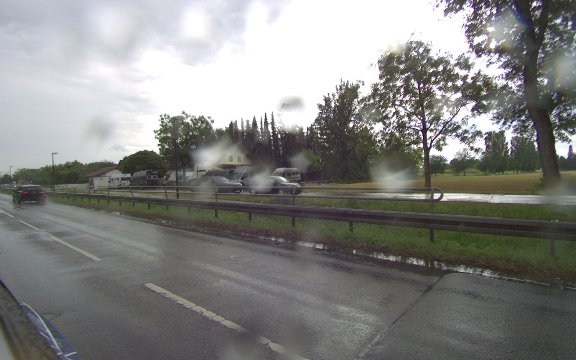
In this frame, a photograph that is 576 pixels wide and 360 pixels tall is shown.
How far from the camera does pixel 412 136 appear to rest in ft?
73.8

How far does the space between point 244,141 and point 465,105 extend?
57814 mm

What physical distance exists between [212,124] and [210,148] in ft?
20.7

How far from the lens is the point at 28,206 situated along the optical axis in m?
21.2

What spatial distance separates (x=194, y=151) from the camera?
38.9m

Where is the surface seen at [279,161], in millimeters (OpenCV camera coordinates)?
(-900, -3753, 65665)

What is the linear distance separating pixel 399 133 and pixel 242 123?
5554cm

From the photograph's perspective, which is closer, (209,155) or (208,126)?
(209,155)

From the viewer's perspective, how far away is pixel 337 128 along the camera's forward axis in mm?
35119

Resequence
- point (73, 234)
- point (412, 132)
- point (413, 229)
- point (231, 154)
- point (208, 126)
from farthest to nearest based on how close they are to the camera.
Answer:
point (231, 154)
point (208, 126)
point (412, 132)
point (73, 234)
point (413, 229)

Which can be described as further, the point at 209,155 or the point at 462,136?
the point at 209,155

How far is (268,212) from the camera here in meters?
9.34

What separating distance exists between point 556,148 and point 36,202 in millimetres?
36036

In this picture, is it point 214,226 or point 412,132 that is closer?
point 214,226

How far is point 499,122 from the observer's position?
832 inches

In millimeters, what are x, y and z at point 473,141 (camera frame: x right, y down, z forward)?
(12928, -2480, 20395)

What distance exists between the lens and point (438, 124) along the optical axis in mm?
23399

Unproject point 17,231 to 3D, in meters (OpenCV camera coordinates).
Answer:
(-8.62, 1.66, 9.72)

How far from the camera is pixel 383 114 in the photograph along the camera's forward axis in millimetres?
21569

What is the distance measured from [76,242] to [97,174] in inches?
2769

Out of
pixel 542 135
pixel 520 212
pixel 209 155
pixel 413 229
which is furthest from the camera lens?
pixel 209 155

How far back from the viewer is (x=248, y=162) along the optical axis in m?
61.7

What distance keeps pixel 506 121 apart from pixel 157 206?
904 inches
